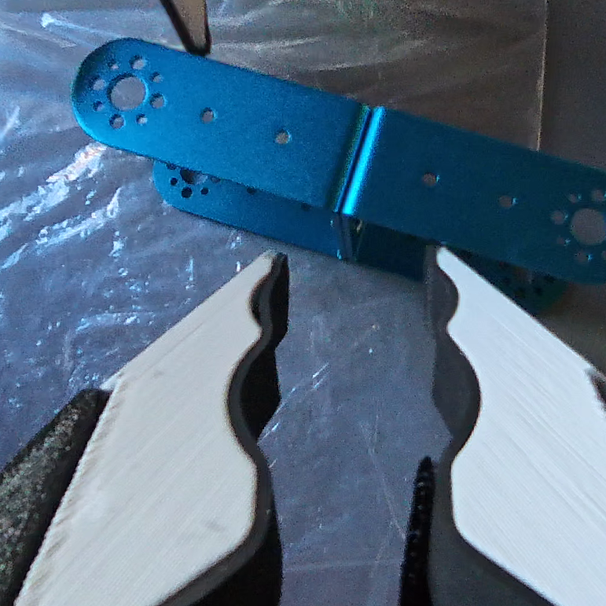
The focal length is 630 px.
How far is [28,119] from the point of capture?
0.207 m

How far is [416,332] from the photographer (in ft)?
0.609

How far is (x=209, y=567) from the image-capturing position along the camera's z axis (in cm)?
6.9

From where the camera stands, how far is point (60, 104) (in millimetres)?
207

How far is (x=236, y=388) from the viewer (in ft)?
0.308
